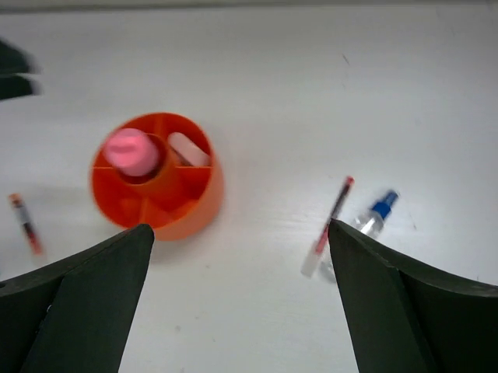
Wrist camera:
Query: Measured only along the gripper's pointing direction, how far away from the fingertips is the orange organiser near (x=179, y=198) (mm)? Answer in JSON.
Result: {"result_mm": 150}
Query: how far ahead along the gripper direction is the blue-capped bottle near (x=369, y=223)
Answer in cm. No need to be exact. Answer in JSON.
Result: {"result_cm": 14}
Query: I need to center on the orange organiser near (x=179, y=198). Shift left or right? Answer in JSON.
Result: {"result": "left"}
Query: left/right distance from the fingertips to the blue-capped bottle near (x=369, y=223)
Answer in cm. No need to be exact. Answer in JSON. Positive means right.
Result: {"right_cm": 16}
